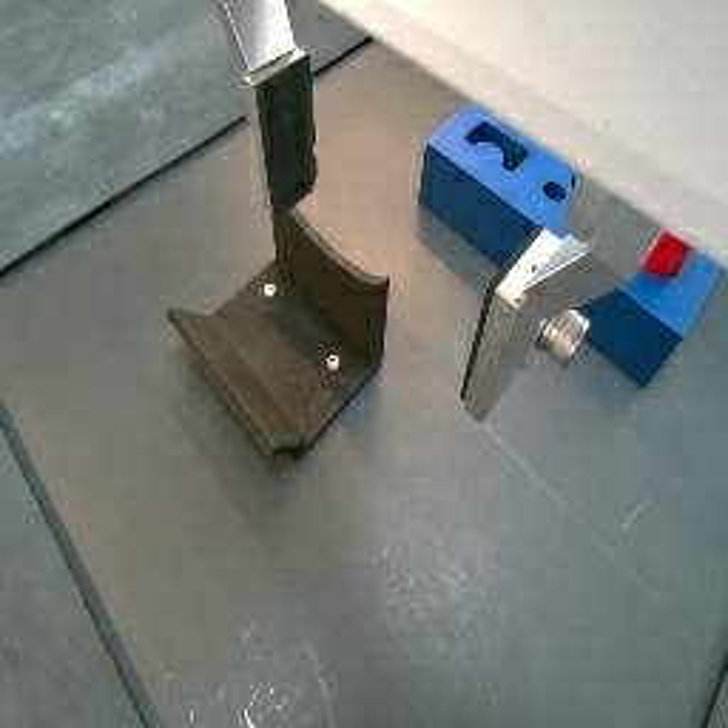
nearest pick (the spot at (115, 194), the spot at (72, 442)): the spot at (72, 442)
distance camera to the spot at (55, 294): 15 in
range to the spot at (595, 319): 14 in
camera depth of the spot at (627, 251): 3 in
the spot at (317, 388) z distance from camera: 13 in
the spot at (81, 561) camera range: 11 in
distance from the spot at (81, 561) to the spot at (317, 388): 7 in
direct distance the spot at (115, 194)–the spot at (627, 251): 18 in
